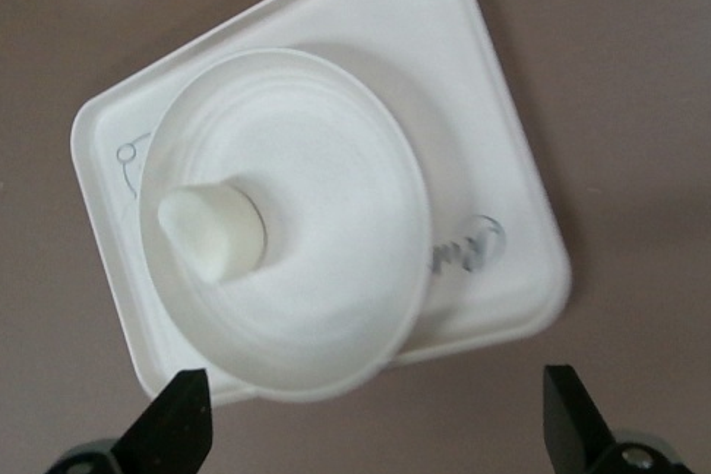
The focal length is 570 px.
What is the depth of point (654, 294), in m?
0.267
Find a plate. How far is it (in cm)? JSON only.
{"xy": [340, 258], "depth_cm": 32.3}
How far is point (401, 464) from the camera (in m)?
0.322
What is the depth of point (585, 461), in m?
0.113
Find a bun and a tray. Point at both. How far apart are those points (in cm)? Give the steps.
Bun: pixel (214, 231), depth ≈ 29.6 cm
Tray: pixel (484, 110), depth ≈ 28.7 cm
Offset in the image plane ≈ 15.4 cm
Depth offset = 29.6 - 28.7 = 0.9 cm
Total distance = √(offset in the image plane² + depth offset²) = √(15.4² + 0.9²) = 15.4 cm
